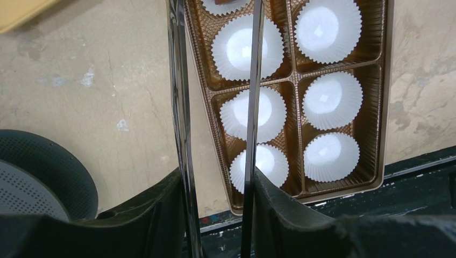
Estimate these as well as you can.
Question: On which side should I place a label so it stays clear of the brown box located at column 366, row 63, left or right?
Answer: Left

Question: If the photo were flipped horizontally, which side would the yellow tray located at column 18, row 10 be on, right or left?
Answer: Right

